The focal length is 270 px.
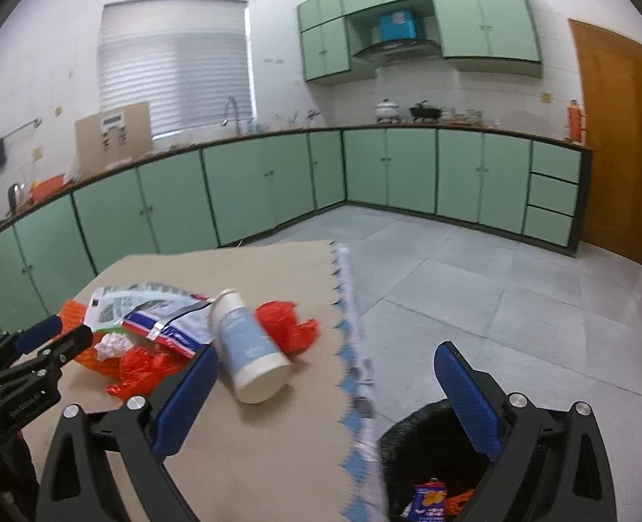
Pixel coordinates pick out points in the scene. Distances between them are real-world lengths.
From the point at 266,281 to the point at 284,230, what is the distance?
177.2 cm

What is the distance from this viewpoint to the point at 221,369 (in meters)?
0.236

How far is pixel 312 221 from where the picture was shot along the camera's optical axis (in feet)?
7.502

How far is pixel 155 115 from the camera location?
158.9cm

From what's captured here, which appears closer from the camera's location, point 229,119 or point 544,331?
point 544,331

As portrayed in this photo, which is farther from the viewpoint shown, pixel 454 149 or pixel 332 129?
pixel 332 129

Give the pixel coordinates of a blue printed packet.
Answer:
[429, 506]

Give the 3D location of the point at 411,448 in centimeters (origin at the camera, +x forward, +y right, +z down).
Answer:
(34.7, 14.8, 30.8)

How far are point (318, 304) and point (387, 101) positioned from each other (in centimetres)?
247.2

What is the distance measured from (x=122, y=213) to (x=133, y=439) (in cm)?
165.5

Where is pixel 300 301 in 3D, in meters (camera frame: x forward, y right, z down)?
(0.327, -0.025, 0.049)

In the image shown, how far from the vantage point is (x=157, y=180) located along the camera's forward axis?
134.5 centimetres

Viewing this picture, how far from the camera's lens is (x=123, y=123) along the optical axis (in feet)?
3.967

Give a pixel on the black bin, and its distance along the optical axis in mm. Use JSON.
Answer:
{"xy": [418, 434], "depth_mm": 352}

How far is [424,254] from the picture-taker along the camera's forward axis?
5.035 ft

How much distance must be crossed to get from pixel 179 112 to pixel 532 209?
108.66 inches

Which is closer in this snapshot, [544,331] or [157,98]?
[544,331]

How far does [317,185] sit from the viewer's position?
2.295 meters

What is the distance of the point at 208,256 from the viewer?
499 millimetres
